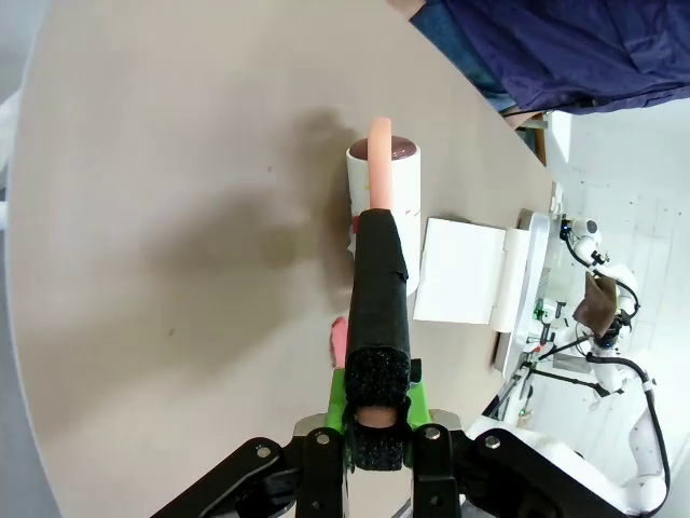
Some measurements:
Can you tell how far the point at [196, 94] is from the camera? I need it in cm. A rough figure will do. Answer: It's about 15 cm away.
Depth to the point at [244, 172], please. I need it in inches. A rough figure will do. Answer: Depth: 7 in.
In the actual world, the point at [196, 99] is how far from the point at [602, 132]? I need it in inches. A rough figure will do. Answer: roughly 158 in
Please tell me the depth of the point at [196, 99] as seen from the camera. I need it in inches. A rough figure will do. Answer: I'd say 6 in.
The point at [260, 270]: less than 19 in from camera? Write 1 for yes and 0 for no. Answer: 1
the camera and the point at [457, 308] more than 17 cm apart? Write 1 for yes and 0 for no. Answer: 1
